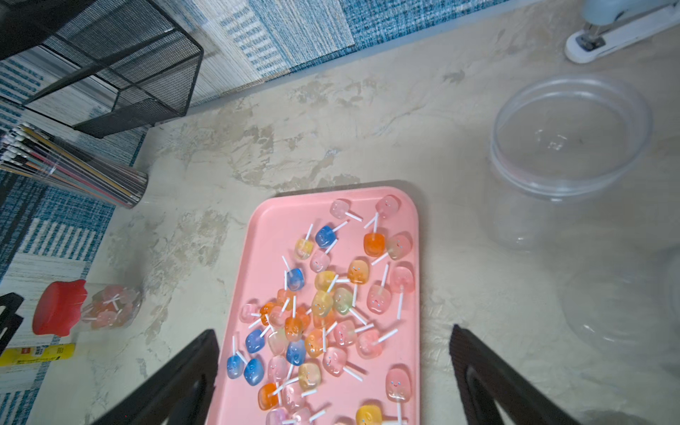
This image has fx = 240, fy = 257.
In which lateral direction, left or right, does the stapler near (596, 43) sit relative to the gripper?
right
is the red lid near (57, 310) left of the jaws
yes
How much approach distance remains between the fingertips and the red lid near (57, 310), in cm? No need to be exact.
16
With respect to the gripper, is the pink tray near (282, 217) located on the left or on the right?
left
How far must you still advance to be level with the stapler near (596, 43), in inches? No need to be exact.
7
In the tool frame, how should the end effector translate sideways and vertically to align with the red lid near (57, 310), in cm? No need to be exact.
left by 38; down by 17
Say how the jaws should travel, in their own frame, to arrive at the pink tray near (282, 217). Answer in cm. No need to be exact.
left by 7; down by 6; forward by 22
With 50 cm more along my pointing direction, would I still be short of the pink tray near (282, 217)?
no
